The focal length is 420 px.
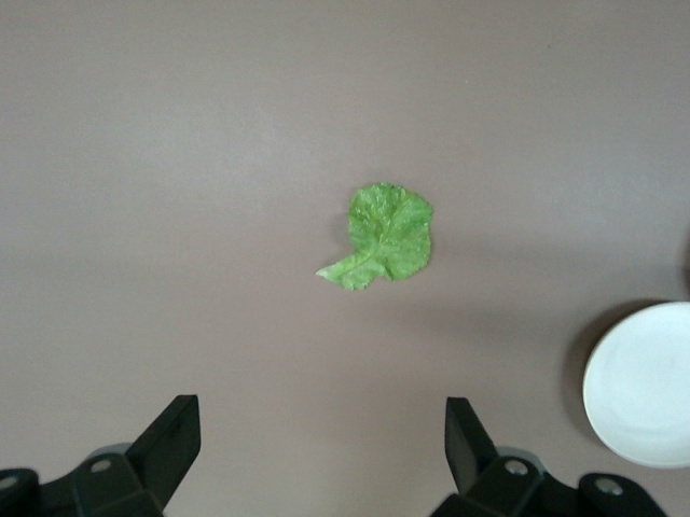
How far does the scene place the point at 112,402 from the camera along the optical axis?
61.7 cm

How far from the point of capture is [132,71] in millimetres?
541

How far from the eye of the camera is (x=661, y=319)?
0.534 m

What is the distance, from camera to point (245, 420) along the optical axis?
61.0 centimetres

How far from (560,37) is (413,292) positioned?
36.5 cm

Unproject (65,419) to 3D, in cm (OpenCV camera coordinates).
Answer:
(-42.8, 23.7, 62.5)

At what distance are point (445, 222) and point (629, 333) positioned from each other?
28.1 centimetres

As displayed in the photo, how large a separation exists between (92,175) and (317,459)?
51.2 centimetres

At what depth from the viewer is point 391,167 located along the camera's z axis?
1.780 feet

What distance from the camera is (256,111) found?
54.0cm

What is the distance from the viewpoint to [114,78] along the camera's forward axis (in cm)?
54.3

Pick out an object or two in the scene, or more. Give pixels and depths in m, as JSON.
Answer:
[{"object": "lettuce", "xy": [384, 236], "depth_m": 0.548}, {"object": "pale plate", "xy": [645, 386], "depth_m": 0.559}]

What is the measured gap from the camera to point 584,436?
58.5 centimetres

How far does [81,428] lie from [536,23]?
2.769ft

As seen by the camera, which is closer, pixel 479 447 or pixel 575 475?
pixel 479 447

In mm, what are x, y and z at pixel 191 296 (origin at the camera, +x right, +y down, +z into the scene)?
(-220, 47, 584)

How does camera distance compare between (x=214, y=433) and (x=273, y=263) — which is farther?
(x=214, y=433)
